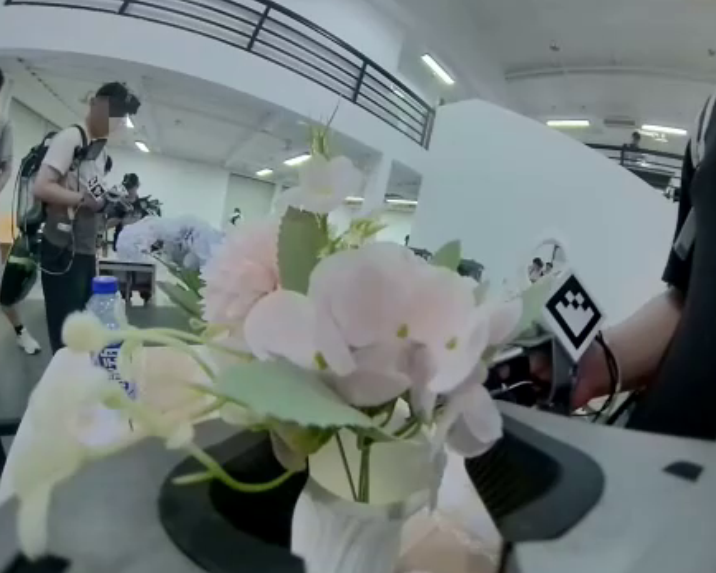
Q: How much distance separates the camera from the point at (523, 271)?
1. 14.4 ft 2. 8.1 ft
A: 2
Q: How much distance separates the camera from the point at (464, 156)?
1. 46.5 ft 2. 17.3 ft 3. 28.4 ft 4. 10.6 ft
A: 4
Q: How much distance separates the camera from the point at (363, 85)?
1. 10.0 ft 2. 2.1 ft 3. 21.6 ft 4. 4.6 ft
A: 1
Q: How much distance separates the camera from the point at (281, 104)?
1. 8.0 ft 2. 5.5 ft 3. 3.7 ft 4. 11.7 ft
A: 1
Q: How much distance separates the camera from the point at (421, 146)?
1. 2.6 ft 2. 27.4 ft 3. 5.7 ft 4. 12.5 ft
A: 4
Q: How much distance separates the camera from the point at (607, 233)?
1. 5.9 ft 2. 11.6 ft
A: 1
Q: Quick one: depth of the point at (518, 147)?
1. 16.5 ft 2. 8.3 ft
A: 2
